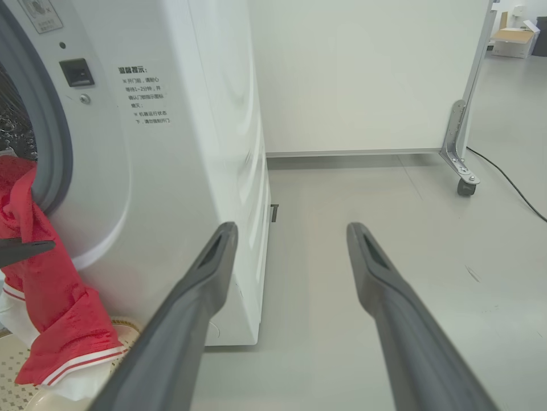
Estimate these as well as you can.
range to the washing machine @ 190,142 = 25.3 cm
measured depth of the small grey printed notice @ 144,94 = 22.9 cm
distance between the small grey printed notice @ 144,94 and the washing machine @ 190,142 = 4.9 cm
